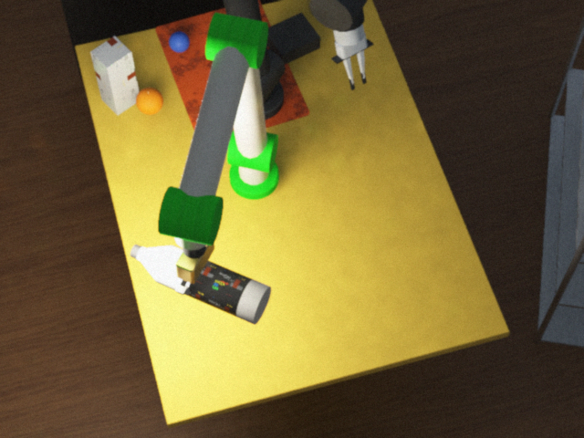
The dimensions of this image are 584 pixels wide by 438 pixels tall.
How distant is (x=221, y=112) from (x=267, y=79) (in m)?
0.70

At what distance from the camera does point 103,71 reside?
290.2cm

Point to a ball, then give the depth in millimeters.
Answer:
[179, 42], 3102 millimeters

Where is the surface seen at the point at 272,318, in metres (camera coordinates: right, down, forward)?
(-0.047, 0.239, 2.759)

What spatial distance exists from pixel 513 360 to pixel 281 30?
3.876 feet

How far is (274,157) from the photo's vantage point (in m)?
2.84

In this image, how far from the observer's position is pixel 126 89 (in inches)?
117.69

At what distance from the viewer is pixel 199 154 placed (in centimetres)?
223.1

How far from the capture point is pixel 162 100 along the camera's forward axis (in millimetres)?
3023

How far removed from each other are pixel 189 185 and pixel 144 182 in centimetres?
74.9

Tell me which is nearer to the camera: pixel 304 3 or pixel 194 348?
pixel 194 348

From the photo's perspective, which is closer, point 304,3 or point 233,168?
point 233,168

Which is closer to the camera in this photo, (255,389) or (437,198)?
(255,389)

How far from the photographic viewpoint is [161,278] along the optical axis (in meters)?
2.43

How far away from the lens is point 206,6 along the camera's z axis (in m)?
3.73

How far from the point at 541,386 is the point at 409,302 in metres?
0.76

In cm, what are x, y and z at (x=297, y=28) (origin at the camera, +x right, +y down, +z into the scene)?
(1.4, -52.1, 312.9)

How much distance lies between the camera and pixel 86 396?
3306 mm
